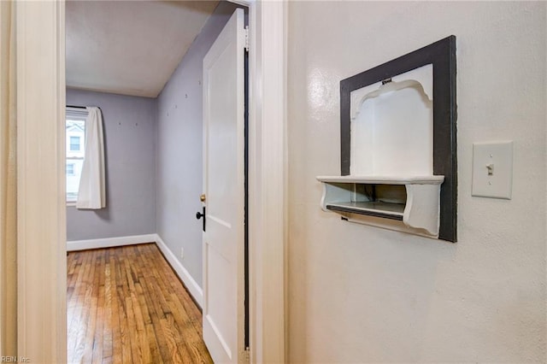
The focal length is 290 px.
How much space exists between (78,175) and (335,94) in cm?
483

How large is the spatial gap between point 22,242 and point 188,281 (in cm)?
232

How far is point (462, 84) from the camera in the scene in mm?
640

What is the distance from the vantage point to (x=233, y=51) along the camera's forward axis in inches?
58.6

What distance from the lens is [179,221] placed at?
3.42m

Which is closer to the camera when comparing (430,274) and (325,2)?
(430,274)

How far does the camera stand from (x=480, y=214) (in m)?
0.61

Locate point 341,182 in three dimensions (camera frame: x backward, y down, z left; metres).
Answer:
(-0.88, 0.00, -0.21)

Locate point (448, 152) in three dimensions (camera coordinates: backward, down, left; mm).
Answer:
(-654, -68, -400)

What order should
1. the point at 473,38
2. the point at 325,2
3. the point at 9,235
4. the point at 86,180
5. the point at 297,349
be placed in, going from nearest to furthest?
1. the point at 473,38
2. the point at 9,235
3. the point at 325,2
4. the point at 297,349
5. the point at 86,180

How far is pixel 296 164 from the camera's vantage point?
1.24 metres

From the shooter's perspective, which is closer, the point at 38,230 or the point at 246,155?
the point at 38,230

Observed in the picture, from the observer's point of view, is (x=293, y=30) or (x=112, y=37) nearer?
(x=293, y=30)

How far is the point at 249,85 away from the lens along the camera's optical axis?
4.48 ft

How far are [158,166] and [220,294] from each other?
3.49m

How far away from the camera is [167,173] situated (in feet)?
13.4

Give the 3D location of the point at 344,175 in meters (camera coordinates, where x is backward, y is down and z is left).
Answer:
(-0.94, -0.02, -0.23)

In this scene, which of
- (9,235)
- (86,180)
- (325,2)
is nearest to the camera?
(9,235)

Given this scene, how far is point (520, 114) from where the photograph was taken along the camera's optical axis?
55cm

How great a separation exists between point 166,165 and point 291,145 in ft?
10.9

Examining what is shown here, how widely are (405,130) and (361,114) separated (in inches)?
6.7

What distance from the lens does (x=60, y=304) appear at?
0.92 metres

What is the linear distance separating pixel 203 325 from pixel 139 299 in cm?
104
